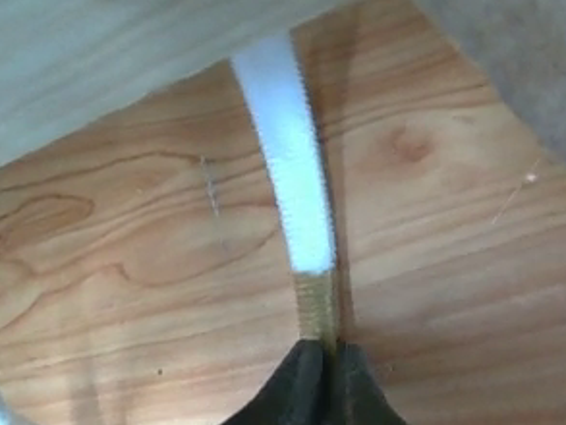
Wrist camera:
> Estimate how far from the lens point (503, 424) is.
134 millimeters
> In three-dimensional space, how far apart are point (70, 329) and point (549, 290)?
113 millimeters
> How far is point (20, 55) to point (178, 246)?
97 millimeters
> Depth estimate for point (178, 246), please.
173 millimeters
> Which is closer: point (20, 55), point (70, 329)?
point (20, 55)
> From the camera's point of view, which is nearer: point (186, 236) or point (549, 290)?
point (549, 290)
> From this vantage point, how far off is point (161, 354)?
172 millimeters
